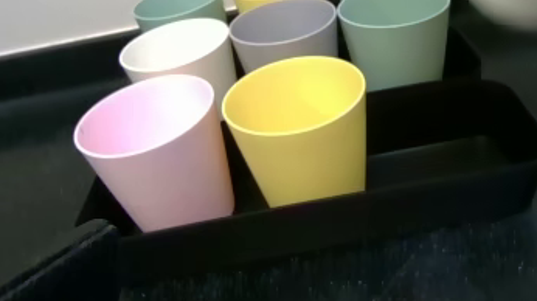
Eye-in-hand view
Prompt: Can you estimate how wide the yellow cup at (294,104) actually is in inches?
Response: About 2.6 inches.

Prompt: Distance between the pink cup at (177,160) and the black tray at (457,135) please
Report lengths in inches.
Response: About 7.1 inches.

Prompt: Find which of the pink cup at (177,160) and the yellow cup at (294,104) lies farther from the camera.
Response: The yellow cup.

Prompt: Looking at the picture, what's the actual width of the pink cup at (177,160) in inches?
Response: About 2.6 inches.

